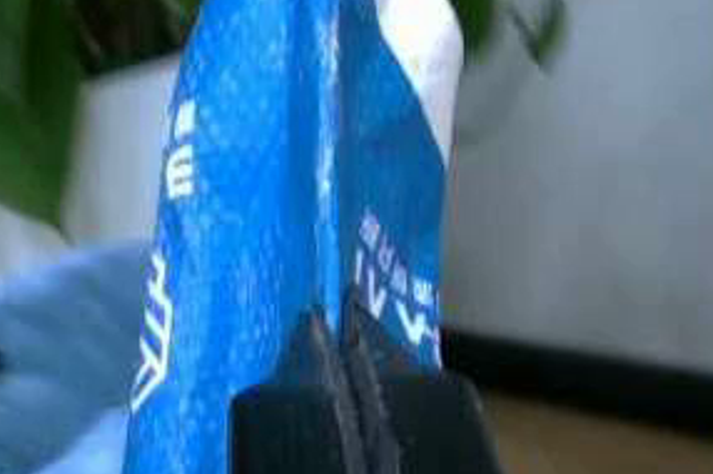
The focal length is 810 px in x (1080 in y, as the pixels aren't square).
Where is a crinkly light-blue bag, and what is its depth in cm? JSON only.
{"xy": [312, 108], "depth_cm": 14.3}
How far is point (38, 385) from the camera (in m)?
0.38
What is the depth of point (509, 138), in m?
0.94
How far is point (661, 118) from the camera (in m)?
0.81
